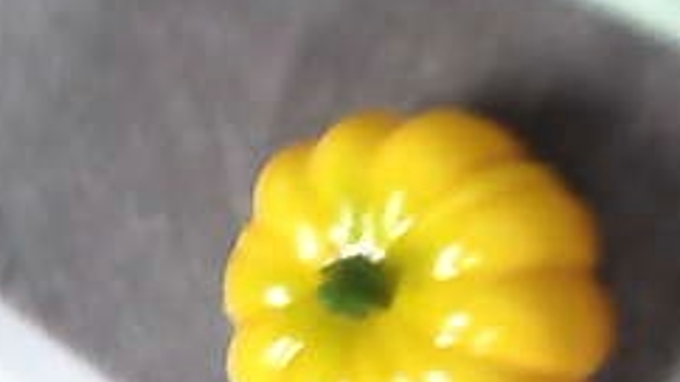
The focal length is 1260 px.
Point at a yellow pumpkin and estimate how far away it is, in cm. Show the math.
Location: (414, 296)
Edges: (226, 311), (605, 296)
Size in pixels = √((605 - 226)² + (311 - 296)²) = 379 px
Real size ≈ 7.8 cm
Depth = focal length × real size / size in pixels = 1260 × 7.8 / 379 = 25.9 cm
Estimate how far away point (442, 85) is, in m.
0.30
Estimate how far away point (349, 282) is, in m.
0.24
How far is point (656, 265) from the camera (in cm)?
27.3
